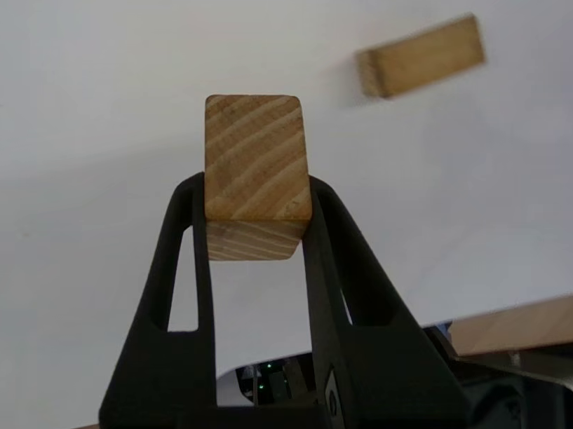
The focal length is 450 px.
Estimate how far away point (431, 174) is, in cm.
32.5
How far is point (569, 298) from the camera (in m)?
0.365
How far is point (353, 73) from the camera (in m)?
0.303
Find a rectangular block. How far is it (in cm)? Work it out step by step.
Position in the image: (402, 64)
Edge pixels: (413, 35), (429, 83)
Size in the image = √((429 − 413)² + (83 − 35)²) = 51 px
Actual size ≈ 2.9 cm
Depth = focal length × actual size ÷ size in the image = 450 × 2.9 ÷ 51 = 25.6 cm
